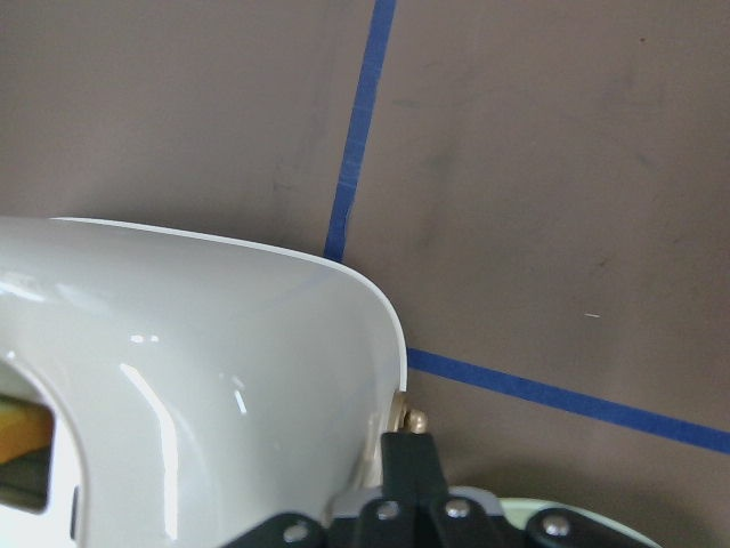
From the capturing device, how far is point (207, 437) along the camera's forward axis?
0.408 ft

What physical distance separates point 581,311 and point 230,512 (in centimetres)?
18.4

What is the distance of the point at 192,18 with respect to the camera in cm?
27.2

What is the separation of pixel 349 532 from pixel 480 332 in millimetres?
159

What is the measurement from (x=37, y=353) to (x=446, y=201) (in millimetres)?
183

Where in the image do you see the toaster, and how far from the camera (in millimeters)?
[207, 378], 129 millimeters

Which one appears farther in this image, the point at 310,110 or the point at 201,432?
the point at 310,110

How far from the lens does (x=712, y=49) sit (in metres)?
0.226

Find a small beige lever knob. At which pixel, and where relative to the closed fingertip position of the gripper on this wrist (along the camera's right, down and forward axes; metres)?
(421,422), offset (0.013, 0.015, 0.098)

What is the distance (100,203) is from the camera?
292mm

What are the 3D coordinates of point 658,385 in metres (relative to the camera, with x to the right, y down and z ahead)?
(0.133, 0.053, 0.244)

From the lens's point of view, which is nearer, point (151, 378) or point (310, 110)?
point (151, 378)

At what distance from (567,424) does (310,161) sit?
180mm

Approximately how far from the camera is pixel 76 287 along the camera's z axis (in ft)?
0.446

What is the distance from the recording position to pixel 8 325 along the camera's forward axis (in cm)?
12.7

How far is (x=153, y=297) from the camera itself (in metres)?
0.139

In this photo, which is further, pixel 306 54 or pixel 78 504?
pixel 306 54

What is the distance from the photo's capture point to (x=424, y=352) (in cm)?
26.4

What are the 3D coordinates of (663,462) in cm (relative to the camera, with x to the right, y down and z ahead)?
(13.7, 9.0, 24.7)
